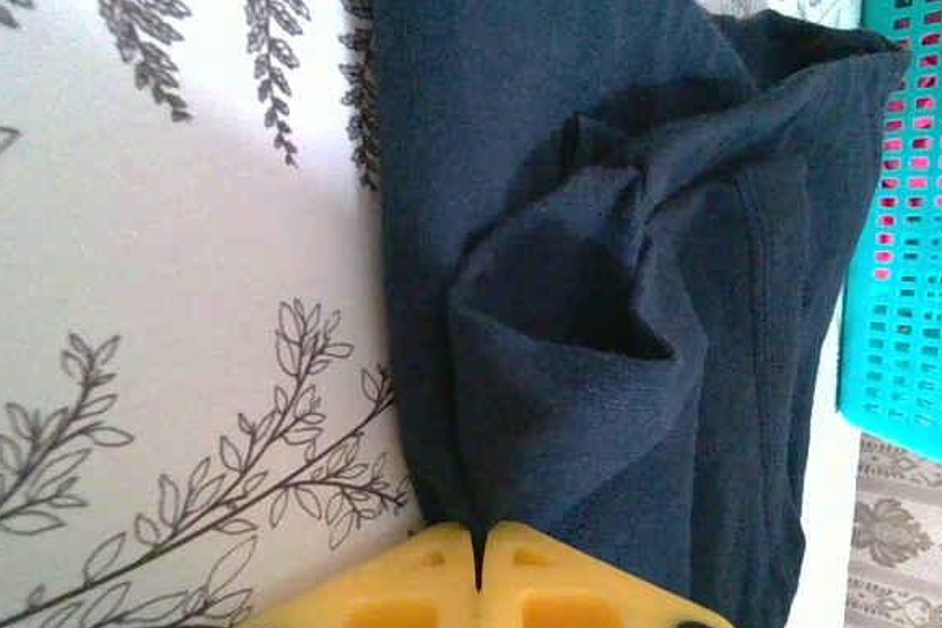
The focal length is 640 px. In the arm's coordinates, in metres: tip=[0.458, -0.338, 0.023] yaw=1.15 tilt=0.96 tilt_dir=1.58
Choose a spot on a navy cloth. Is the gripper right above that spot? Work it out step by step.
Navy cloth: at (630, 176)
Spot straight below the gripper: (443, 543)
Gap right in the image: about 0.024 m
Gap up in the image: about 0.056 m
Image right, in the arm's axes = (cos(yaw), sin(yaw)) = (cos(1.15), sin(1.15)) = (0.408, 0.913)
Image up, in the arm's axes = (-sin(yaw), cos(yaw)) = (-0.913, 0.408)
Move = gap right * image right + gap up * image up = 0.024 * (0.408, 0.913) + 0.056 * (-0.913, 0.408) = (-0.041, 0.045) m
New position = tip + move = (0.458, -0.338) + (-0.041, 0.045) = (0.417, -0.293) m
Length of the move = sqrt((-0.041)^2 + 0.045^2) = 0.061 m
Lined up (within 0.02 m)? 0.061 >= 0.02, so no
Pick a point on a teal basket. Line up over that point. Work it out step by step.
Teal basket: at (908, 375)
Spot straight below the gripper: (443, 543)
Gap right in the image: about 0.377 m
Gap up in the image: about -0.030 m (measured in the arm's xy plane; from this camera angle, the point appears above the landing spot)
Image right, in the arm's axes = (cos(yaw), sin(yaw)) = (cos(1.15), sin(1.15)) = (0.408, 0.913)
Image up, in the arm's axes = (-sin(yaw), cos(yaw)) = (-0.913, 0.408)
Move = gap right * image right + gap up * image up = 0.377 * (0.408, 0.913) + (-0.030) * (-0.913, 0.408) = (0.181, 0.332) m
New position = tip + move = (0.458, -0.338) + (0.181, 0.332) = (0.639, -0.006) m
Length of the move = sqrt(0.181^2 + 0.332^2) = 0.378 m
Lined up before the move (within 0.02 m)? 0.378 >= 0.02, so no
